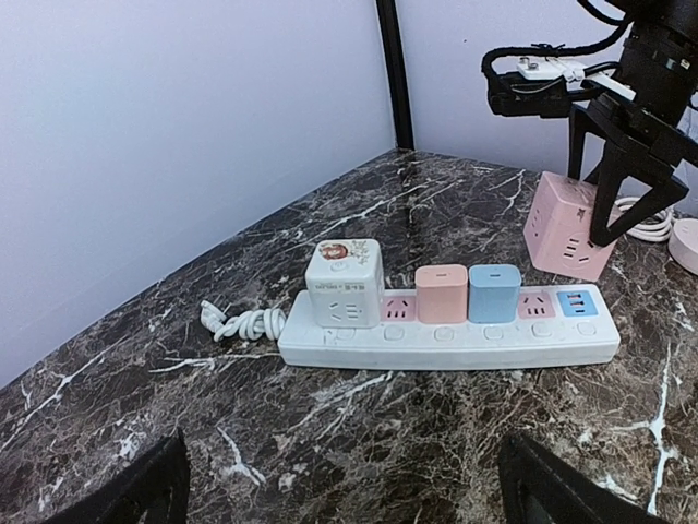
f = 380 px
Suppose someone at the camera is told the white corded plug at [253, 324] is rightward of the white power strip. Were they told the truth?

no

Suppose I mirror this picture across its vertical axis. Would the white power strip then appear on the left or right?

left

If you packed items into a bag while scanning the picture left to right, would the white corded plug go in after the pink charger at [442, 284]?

no

